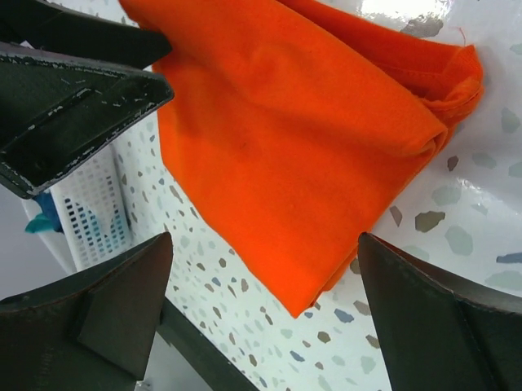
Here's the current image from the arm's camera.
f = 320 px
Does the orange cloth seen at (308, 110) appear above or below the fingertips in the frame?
above
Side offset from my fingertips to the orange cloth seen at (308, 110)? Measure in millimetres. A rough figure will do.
23 right
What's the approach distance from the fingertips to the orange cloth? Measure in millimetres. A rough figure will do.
65
